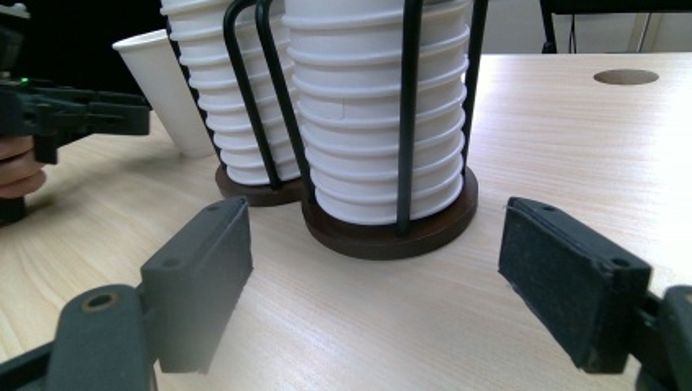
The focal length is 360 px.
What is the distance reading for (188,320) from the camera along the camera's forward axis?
0.069m

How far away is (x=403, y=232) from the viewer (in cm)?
17.9

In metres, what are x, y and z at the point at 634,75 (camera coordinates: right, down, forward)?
(0.276, -0.114, 0.337)

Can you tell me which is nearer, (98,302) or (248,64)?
(98,302)

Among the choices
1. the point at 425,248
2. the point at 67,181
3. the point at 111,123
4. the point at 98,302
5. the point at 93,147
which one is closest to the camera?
the point at 98,302

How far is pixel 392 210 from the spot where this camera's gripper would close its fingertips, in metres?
0.067

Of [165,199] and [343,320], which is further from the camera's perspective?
[165,199]

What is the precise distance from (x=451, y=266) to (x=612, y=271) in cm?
11.4

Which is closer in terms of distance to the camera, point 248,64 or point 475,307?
point 475,307

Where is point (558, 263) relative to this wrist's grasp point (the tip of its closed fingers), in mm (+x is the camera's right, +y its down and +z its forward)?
(37, 8, -37)

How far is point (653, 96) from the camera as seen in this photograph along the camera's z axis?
294 mm

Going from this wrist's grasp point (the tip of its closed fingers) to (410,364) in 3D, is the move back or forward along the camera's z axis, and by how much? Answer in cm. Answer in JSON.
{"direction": "forward", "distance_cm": 2.4}

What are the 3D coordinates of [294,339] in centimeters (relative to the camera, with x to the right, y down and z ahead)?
(-2.2, 6.3, 15.4)

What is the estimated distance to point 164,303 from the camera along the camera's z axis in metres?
0.067

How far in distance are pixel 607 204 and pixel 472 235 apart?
0.078 meters

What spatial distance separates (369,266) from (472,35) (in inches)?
4.97

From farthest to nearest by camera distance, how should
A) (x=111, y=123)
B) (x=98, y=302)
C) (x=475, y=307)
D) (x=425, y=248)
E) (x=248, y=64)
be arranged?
(x=111, y=123)
(x=248, y=64)
(x=425, y=248)
(x=475, y=307)
(x=98, y=302)

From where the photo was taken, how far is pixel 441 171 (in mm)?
176

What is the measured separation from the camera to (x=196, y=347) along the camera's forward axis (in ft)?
0.235

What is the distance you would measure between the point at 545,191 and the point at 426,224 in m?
0.085

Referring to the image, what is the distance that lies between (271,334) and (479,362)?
87 mm

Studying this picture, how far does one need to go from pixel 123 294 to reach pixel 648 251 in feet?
0.677

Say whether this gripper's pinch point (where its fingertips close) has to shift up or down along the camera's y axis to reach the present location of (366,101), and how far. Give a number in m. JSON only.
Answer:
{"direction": "up", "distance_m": 0.046}

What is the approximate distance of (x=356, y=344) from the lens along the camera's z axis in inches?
5.81

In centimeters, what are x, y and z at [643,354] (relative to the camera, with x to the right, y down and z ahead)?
(5.4, 2.9, 6.4)

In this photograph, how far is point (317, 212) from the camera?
21.0 cm

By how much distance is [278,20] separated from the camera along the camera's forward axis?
0.662ft
